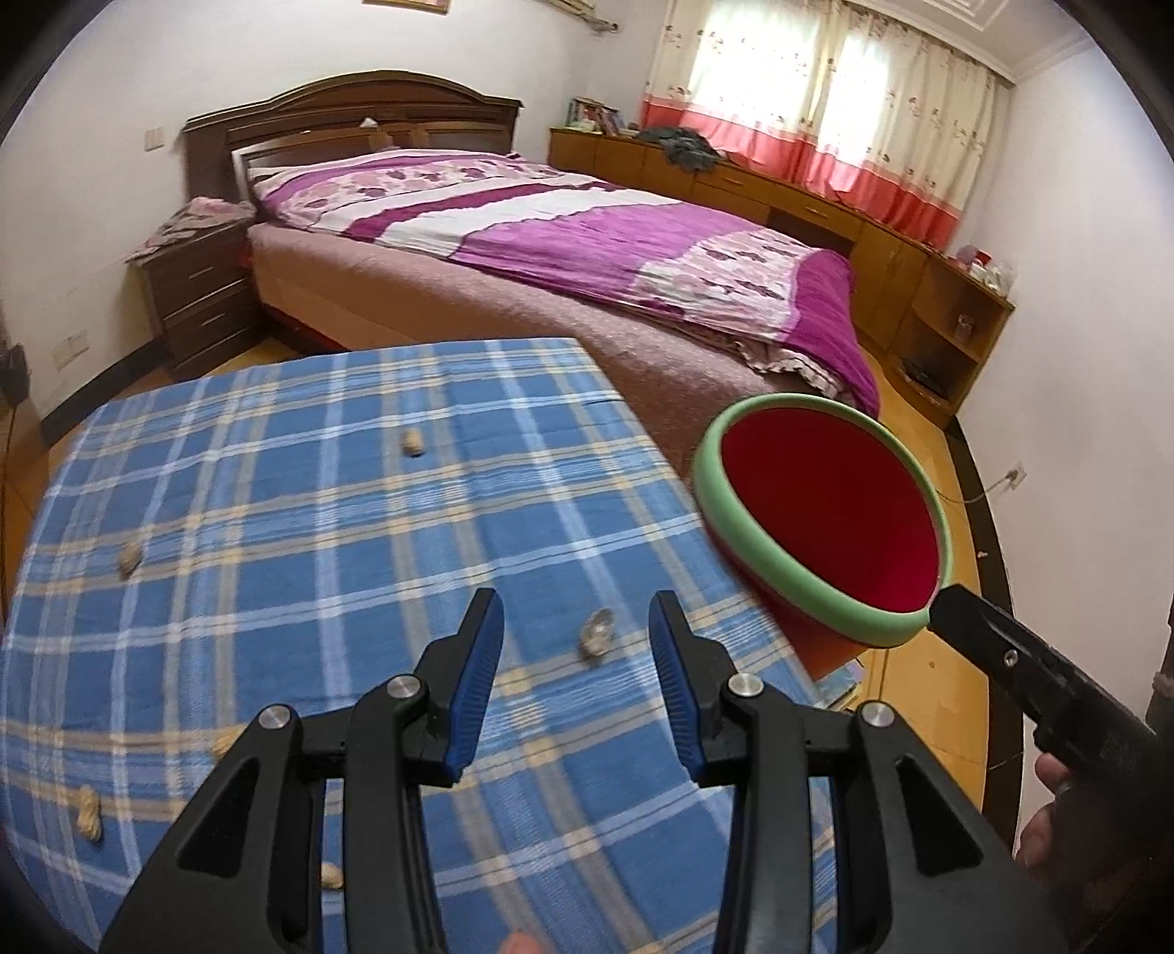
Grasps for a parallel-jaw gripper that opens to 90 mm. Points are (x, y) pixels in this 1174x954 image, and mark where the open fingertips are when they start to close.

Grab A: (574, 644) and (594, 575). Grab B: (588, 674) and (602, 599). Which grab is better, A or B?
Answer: B

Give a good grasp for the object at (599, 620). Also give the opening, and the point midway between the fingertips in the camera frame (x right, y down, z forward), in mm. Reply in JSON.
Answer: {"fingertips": [[560, 627], [629, 641]], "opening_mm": 37, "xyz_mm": [7, 78, 226]}

